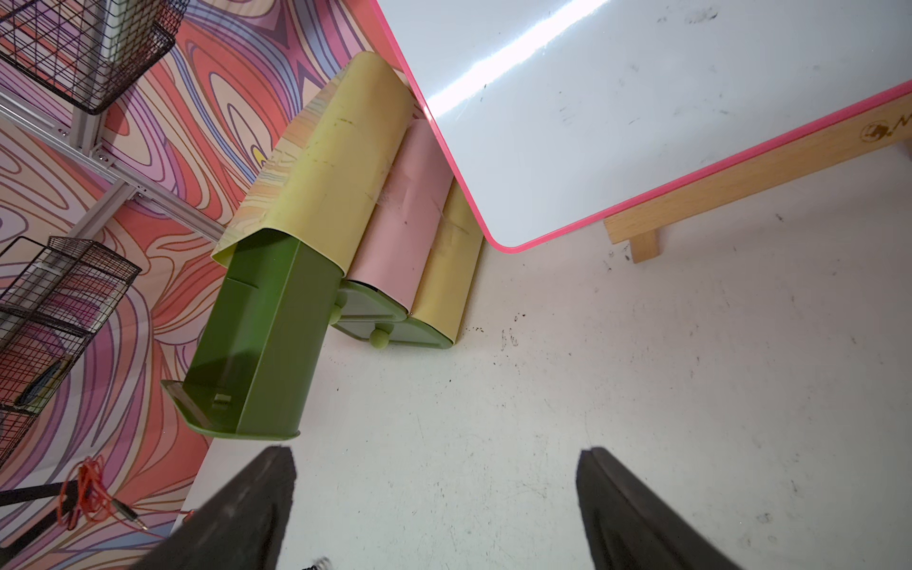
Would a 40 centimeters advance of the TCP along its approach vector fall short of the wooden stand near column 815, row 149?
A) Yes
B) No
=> B) No
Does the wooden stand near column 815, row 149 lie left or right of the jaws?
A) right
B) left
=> A) right
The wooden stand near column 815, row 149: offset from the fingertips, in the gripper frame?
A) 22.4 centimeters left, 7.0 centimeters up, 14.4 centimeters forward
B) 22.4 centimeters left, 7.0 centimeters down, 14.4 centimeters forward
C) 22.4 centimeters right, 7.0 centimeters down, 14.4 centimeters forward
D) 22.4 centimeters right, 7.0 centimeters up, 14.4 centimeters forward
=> D) 22.4 centimeters right, 7.0 centimeters up, 14.4 centimeters forward
